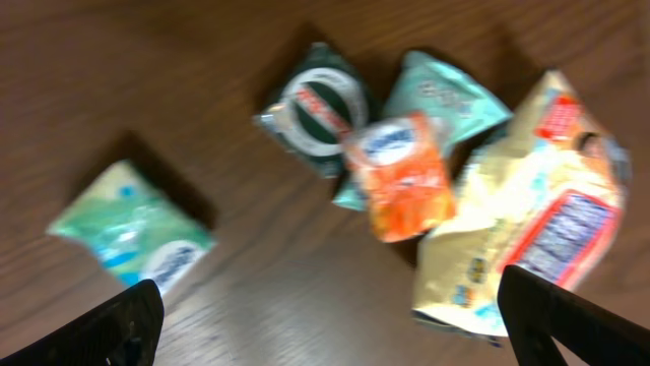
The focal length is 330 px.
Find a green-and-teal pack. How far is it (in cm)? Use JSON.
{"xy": [323, 106], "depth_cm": 21.1}
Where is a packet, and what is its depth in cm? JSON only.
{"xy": [147, 243], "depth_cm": 18.6}
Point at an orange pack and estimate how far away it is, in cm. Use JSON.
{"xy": [396, 164], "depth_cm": 19.8}
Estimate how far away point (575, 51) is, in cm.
28.9
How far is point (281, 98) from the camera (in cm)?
20.2
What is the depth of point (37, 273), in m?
0.20
